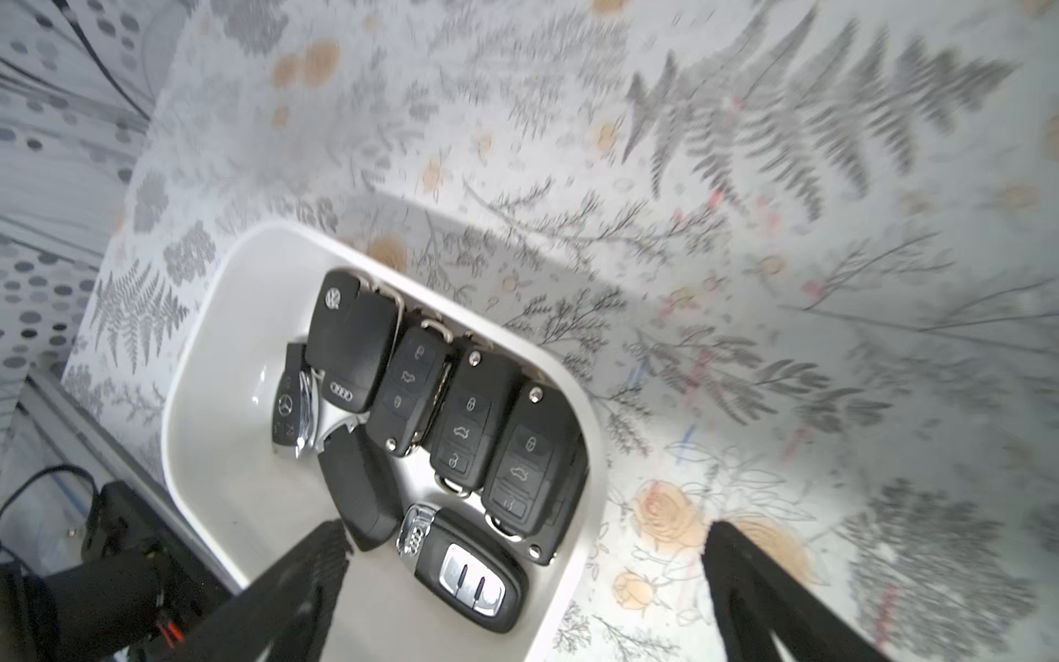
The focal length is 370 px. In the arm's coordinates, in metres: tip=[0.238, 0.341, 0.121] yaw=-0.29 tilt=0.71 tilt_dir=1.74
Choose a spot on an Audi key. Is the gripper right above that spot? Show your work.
Audi key: pixel (463, 574)
Going straight down, the gripper lands at: (591, 476)
Error right in the image ≈ -0.071 m
Error up in the image ≈ -0.053 m
Image right, in the arm's axes = (cos(yaw), sin(yaw)) = (cos(-0.29), sin(-0.29)) = (0.958, -0.286)
Image up, in the arm's axes = (-sin(yaw), cos(yaw)) = (0.286, 0.958)
Move = error right × image right + error up × image up = -0.071 × (0.958, -0.286) + (-0.053) × (0.286, 0.958) = (-0.083, -0.030) m
New position = tip + move = (0.238, 0.341) + (-0.083, -0.030) = (0.155, 0.311) m
Length of the move = √((-0.083)² + (-0.030)²) = 0.088 m
Lined up (within 0.02 m)? 0.088 ≥ 0.02, so no
